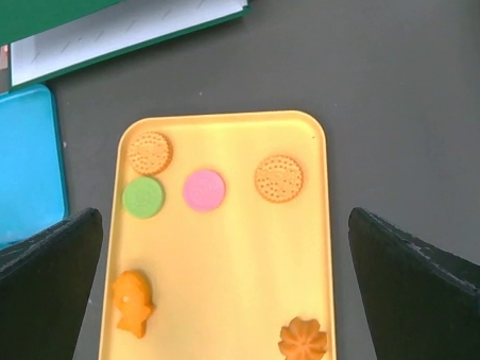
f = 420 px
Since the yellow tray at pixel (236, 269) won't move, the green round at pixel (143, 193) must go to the right in the image to meet it.
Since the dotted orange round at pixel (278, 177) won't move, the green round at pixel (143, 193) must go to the right in the image to meet it.
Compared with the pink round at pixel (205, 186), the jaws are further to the right in the image.
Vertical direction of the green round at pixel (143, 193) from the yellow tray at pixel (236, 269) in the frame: up
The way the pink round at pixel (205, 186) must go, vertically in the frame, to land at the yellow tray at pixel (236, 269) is down.
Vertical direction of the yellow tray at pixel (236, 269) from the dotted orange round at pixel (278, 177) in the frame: down
